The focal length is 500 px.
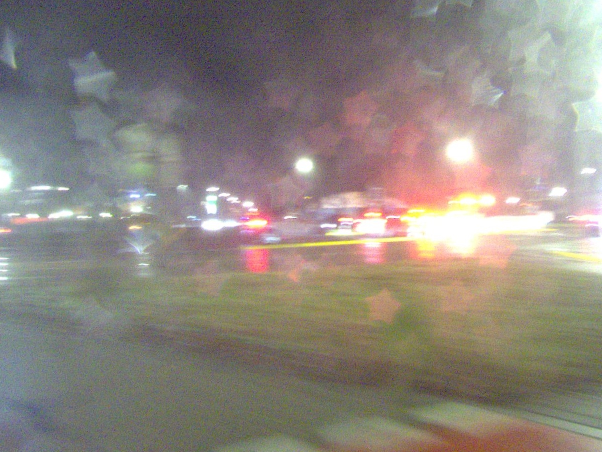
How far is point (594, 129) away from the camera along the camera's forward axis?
12234 mm

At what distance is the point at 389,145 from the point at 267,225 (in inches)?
2290

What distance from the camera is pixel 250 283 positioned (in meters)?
9.31

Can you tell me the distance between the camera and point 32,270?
14.6m

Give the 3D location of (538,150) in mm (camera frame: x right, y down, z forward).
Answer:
(20594, -6329, 42042)

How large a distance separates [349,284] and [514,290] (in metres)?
2.75

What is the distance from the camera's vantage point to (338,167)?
158 ft

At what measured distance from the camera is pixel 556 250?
16.8 metres

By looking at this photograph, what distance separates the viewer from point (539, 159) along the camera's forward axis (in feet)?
138

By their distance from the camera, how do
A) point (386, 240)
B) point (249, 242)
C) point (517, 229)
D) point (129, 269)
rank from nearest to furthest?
point (129, 269)
point (249, 242)
point (386, 240)
point (517, 229)

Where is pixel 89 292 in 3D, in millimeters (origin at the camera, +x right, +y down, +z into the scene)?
(-3521, 1072, 8511)

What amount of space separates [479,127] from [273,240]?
12.0m

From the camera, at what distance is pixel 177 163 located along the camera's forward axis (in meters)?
10.2

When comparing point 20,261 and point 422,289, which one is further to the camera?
point 20,261

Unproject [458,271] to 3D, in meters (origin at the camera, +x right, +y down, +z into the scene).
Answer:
(3.22, 0.91, 10.04)

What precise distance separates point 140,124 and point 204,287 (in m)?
3.04

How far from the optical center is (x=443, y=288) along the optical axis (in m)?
8.19

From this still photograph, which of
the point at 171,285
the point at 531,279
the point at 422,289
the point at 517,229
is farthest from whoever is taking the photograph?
the point at 517,229

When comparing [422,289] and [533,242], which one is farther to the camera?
[533,242]

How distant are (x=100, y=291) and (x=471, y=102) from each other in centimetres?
997

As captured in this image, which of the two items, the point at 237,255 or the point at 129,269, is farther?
the point at 237,255

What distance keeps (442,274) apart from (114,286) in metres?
6.14

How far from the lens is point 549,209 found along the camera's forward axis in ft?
126
